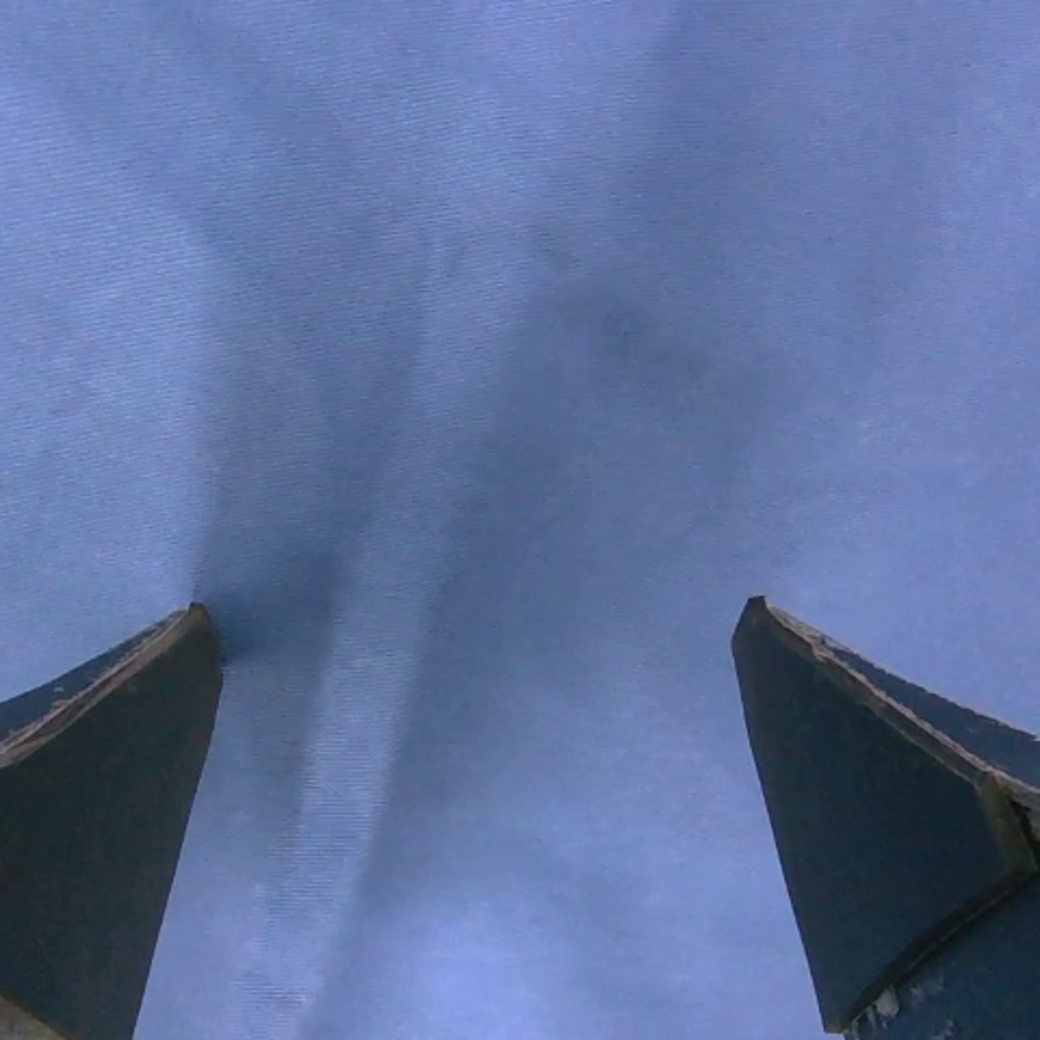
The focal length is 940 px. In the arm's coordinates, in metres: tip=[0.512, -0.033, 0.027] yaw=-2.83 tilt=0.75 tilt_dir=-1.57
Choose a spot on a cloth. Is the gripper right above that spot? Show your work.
Cloth: pixel (460, 330)
Where the gripper would land: (453, 605)
Offset right in the picture ≈ 0.000 m
Offset up in the picture ≈ 0.047 m
Picture right, in the arm's axes = (cos(yaw), sin(yaw)) = (cos(-2.83), sin(-2.83)) = (-0.952, -0.307)
Picture up, in the arm's axes = (-sin(yaw), cos(yaw)) = (0.307, -0.952)
Move = offset right × picture right + offset up × picture up = 0.000 × (-0.952, -0.307) + 0.047 × (0.307, -0.952) = (0.014, -0.045) m
Target = tip + move = (0.512, -0.033) + (0.014, -0.045) = (0.526, -0.078) m
Length of the move = √(0.014² + (-0.045)²) = 0.047 m
Lined up (within 0.02 m)? 0.047 ≥ 0.02, so no
